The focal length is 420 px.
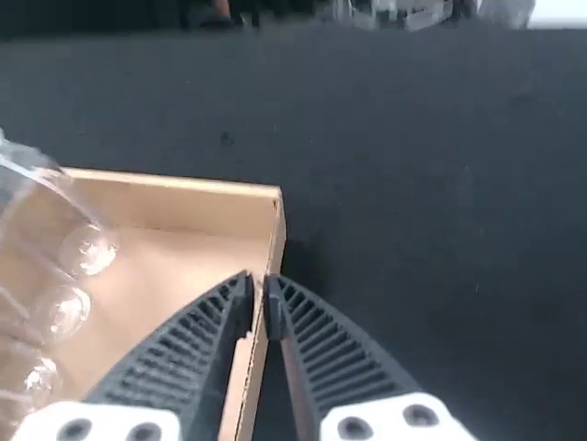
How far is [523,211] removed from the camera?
26.6 cm

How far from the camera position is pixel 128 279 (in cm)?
26.4

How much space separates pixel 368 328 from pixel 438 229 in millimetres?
78

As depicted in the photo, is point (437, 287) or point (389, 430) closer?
point (389, 430)

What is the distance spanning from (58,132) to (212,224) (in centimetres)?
17.4

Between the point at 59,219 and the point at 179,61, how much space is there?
0.199 metres

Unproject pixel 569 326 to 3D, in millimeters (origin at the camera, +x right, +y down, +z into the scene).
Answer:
(148, 57, 228)

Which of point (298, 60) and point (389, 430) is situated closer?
point (389, 430)

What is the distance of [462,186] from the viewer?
0.279m

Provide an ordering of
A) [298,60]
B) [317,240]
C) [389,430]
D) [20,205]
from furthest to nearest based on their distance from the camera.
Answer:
[298,60]
[317,240]
[20,205]
[389,430]

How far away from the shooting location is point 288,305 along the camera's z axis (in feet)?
0.394

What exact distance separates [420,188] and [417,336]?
98 millimetres

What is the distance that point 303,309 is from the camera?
4.66 inches

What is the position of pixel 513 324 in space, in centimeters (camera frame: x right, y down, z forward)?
(11.9, 5.6, 23.2)

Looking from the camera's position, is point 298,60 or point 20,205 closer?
point 20,205

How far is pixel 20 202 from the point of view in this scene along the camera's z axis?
20.4 centimetres

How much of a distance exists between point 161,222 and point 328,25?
0.774 feet

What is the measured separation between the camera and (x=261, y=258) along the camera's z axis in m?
0.264

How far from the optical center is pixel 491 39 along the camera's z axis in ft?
1.145

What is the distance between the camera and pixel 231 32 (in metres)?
0.386

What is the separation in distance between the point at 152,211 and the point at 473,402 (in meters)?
0.208

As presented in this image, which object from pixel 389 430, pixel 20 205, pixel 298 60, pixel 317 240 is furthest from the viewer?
pixel 298 60

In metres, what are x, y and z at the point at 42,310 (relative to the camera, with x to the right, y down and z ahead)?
(-0.148, 0.053, 0.249)
